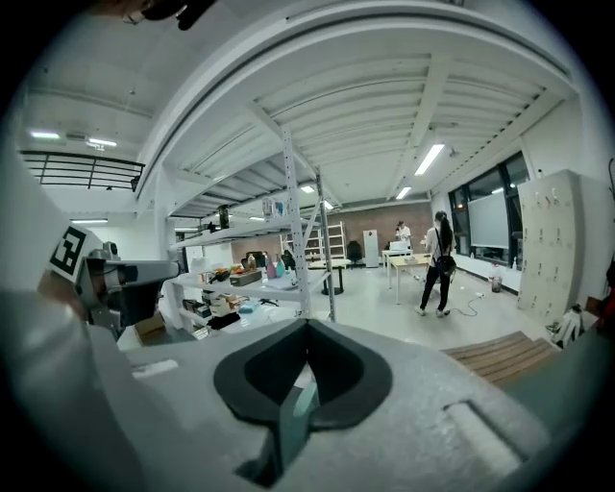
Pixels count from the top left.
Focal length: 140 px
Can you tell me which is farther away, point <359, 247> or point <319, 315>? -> Point <359, 247>.
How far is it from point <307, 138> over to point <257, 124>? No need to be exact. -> 0.9 meters.
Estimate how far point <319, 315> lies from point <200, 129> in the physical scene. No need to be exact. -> 2.3 meters.
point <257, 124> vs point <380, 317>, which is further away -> Point <380, 317>.
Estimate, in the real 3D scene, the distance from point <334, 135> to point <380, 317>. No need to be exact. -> 2.9 meters.
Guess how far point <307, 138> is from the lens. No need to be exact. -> 1.9 meters.
